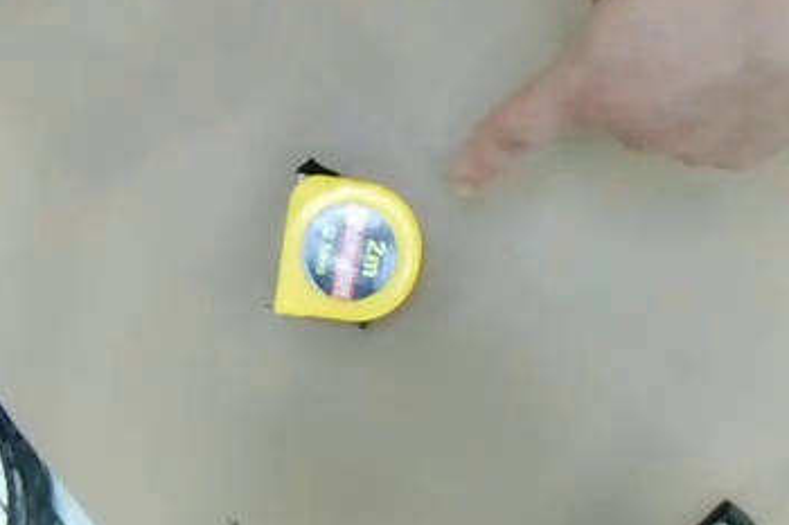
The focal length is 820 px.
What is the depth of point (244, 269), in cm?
34.7
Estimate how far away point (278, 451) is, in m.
0.353
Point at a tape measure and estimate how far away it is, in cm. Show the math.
Position in the image: (355, 237)
Edges: (341, 321), (362, 180)
Size in the image = sqrt((362 - 341)^2 + (321 - 180)^2) = 143 px
Actual size ≈ 5.8 cm
Distance = focal length * actual size / size in the image = 820 * 5.8 / 143 = 33.3 cm
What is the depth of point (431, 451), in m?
0.358
